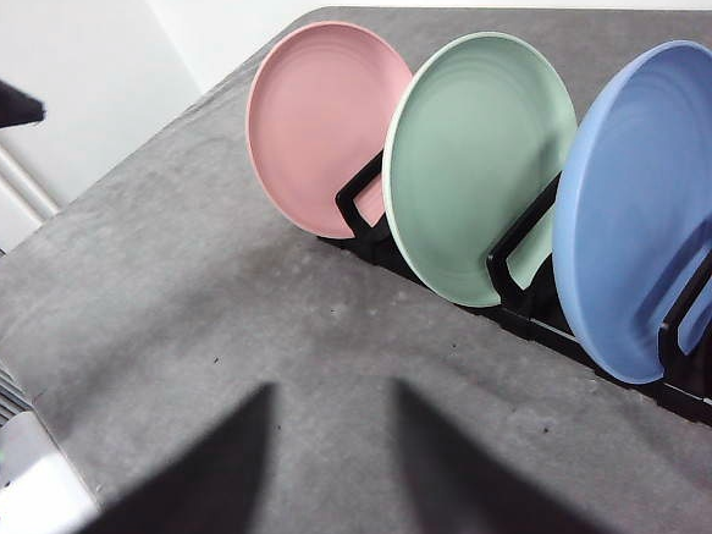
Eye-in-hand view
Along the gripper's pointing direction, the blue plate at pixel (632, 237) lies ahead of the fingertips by 23 cm.
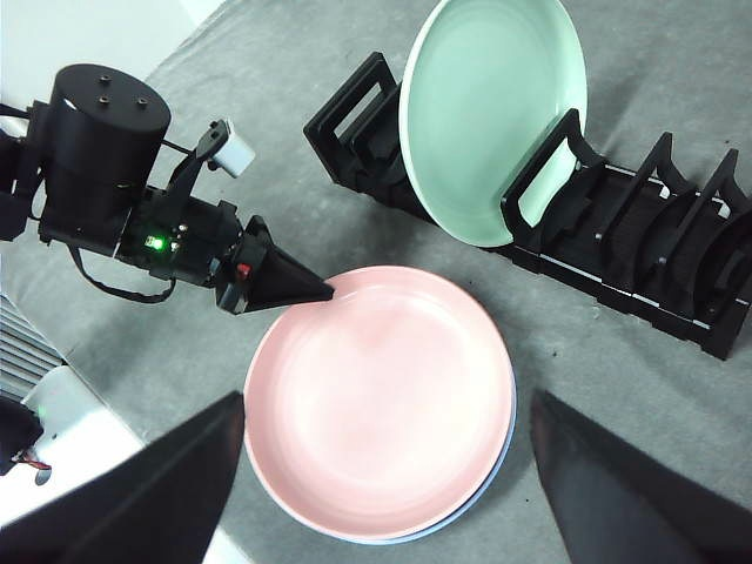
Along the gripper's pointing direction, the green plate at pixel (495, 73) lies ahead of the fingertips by 34 cm.
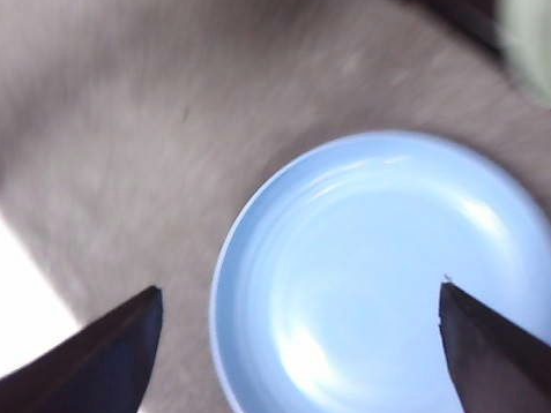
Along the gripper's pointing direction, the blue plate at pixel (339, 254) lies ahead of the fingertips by 18 cm.
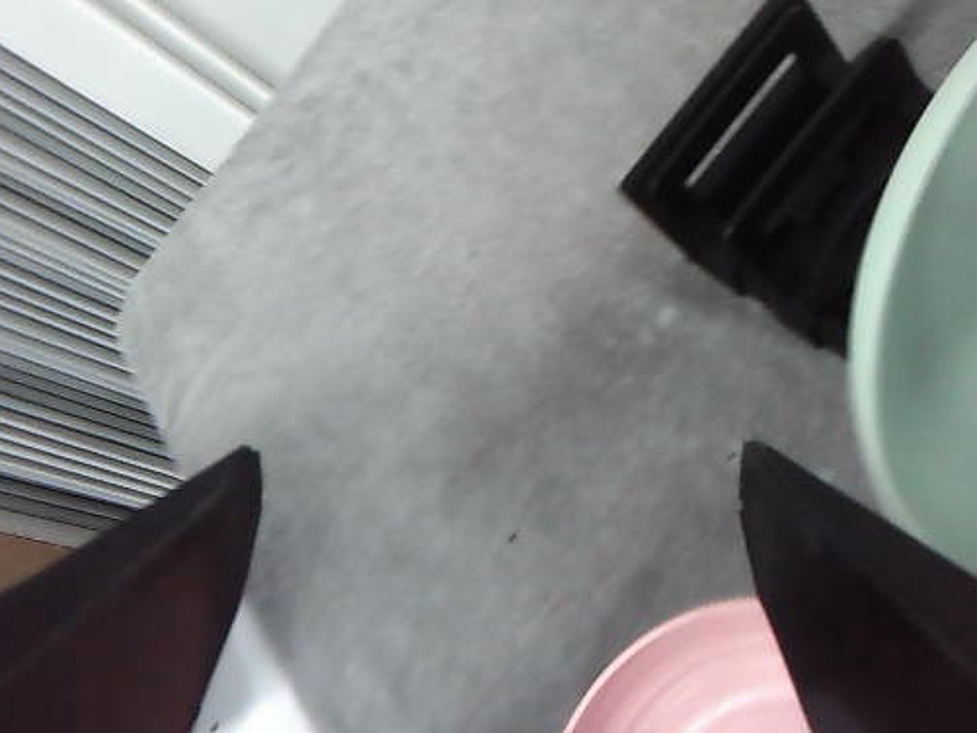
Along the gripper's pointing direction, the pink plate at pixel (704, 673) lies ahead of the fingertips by 16 cm.
